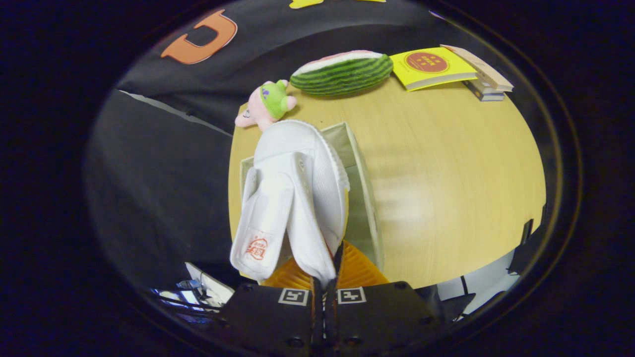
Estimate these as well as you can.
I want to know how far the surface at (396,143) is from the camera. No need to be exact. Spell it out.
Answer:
Thirty-three centimetres.
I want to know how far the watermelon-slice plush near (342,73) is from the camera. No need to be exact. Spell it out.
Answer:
Twenty-nine centimetres.
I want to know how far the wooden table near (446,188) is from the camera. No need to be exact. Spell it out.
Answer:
Twenty-seven centimetres.
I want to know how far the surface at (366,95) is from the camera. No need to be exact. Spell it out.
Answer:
Thirty-nine centimetres.
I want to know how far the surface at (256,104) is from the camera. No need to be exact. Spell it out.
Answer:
Thirty-nine centimetres.
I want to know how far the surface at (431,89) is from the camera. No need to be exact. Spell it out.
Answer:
Thirty-one centimetres.
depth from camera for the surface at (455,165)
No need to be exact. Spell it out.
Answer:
Twenty-seven centimetres.
